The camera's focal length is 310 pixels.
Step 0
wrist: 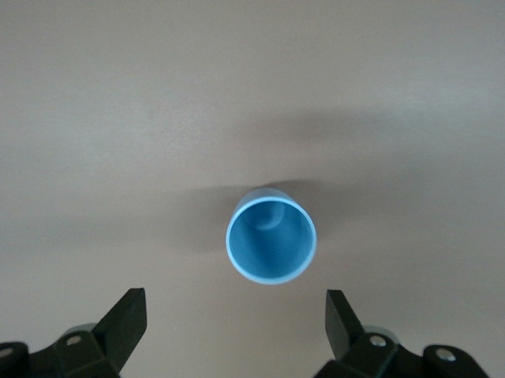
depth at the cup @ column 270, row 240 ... 33.7cm
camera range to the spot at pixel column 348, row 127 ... 33.7cm
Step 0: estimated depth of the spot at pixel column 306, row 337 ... 39.0cm
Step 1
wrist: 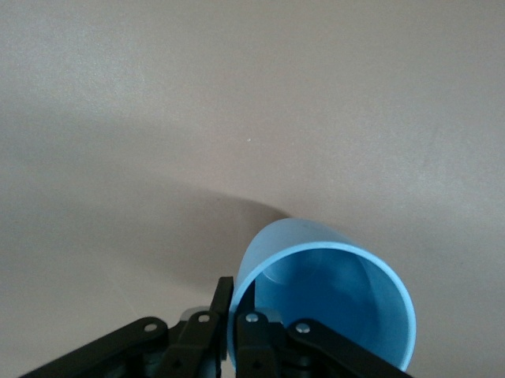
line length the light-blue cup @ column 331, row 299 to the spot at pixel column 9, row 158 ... 24.1cm
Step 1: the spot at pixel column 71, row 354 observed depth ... 9.9cm
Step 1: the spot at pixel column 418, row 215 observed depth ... 22.4cm
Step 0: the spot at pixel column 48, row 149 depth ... 32.7cm
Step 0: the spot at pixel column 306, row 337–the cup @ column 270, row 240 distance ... 15.2cm
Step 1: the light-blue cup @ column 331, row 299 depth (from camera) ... 19.1cm
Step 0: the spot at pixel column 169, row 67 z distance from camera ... 31.5cm
